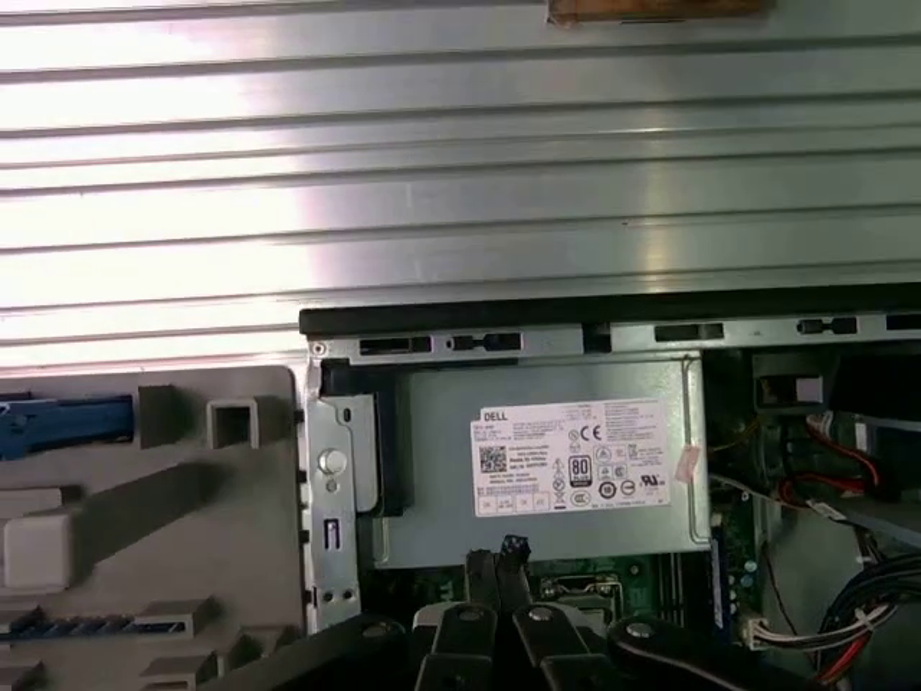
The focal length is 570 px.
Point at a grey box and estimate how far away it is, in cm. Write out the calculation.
Pixel: (549, 461)
Edges: (533, 366), (543, 558)
Size in the image = √((543 - 533)² + (558 - 366)²) = 192 px
Real size ≈ 7.6 cm
Depth = focal length · real size / size in the image = 570 · 7.6 / 192 = 22.6 cm
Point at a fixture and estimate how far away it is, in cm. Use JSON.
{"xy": [144, 534], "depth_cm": 30.3}
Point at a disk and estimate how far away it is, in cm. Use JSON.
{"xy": [65, 421], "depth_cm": 27.7}
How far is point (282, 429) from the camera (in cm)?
36.9
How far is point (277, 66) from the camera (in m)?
0.380
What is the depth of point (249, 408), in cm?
33.8
